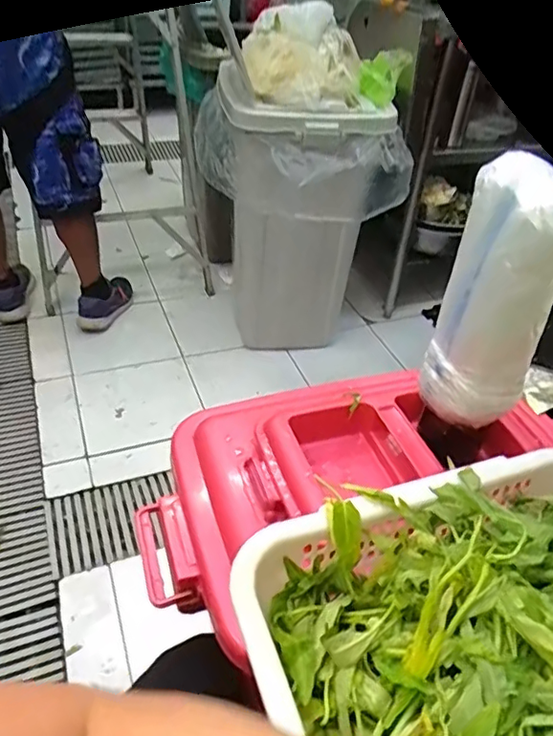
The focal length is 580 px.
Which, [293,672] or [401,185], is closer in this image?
[293,672]

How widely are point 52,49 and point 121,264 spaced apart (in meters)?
0.79

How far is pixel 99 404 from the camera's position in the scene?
4.779ft

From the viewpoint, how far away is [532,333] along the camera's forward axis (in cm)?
50.5

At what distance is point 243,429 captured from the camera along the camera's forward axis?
0.64m

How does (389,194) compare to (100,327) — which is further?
(100,327)

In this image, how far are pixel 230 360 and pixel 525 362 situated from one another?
3.870ft

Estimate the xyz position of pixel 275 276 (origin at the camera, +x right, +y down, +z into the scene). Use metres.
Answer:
(-0.004, -0.241, 1.531)

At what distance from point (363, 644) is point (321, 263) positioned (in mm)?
1189

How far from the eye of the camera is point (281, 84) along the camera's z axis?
1263 millimetres

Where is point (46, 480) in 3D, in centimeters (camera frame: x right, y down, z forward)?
(-50.3, 24.6, 126.6)

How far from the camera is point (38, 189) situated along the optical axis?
1.35 metres

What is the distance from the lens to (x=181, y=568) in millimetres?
549

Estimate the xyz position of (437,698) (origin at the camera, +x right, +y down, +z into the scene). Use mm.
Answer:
(94, 193, 339)

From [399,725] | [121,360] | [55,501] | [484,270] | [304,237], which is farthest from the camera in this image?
[121,360]

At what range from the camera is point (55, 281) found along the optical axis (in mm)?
1756

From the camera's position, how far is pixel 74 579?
3.615 feet

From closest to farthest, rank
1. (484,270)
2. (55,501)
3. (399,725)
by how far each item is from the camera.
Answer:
(399,725)
(484,270)
(55,501)

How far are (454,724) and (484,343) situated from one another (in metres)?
0.30

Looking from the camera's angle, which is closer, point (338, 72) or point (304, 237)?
point (338, 72)

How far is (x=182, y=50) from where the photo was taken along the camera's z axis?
1547 millimetres

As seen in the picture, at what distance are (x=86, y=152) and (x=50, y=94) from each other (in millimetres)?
176

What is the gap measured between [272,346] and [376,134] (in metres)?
0.63
